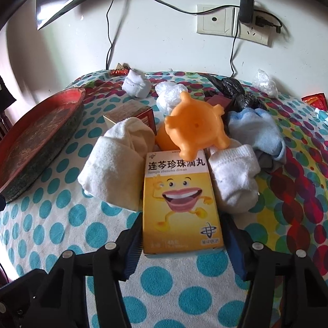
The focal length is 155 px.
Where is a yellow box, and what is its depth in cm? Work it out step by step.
Pixel: (181, 201)
Opposite edges: (143, 205), (215, 201)
Size in the image = sqrt((215 - 143)^2 + (205 - 201)^2) = 72 px
Physical size ≈ 4.9 cm
Distance = focal length * physical size / size in the image = 155 * 4.9 / 72 = 10.5 cm
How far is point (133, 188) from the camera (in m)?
0.12
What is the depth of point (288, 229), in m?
0.12
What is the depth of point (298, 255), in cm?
5.5
